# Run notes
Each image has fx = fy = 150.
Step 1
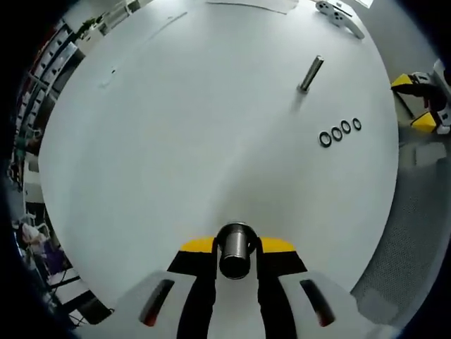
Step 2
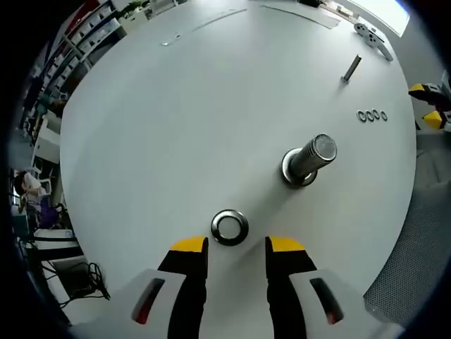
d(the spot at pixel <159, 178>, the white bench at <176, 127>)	0.064 m
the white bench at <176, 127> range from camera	0.168 m
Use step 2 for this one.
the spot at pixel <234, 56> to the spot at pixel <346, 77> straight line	0.187 m
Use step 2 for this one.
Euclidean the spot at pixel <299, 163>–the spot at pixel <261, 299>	0.148 m
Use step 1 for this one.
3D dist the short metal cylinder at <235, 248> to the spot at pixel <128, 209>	0.147 m
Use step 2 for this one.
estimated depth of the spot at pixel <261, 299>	0.118 m
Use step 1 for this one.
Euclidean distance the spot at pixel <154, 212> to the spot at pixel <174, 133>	0.095 m
